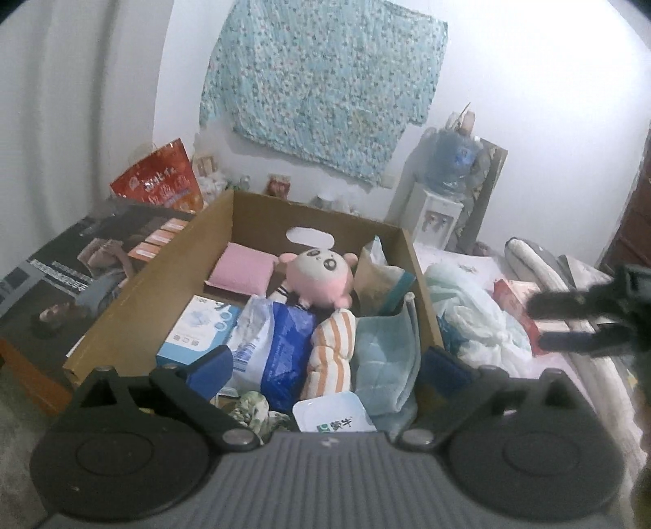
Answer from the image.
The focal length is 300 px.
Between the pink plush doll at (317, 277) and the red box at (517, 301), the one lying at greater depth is the red box.
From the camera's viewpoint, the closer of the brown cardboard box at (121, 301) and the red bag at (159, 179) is the brown cardboard box.
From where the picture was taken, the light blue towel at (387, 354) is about 29.6 centimeters away.
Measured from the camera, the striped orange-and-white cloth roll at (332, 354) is 31.4 centimeters away.
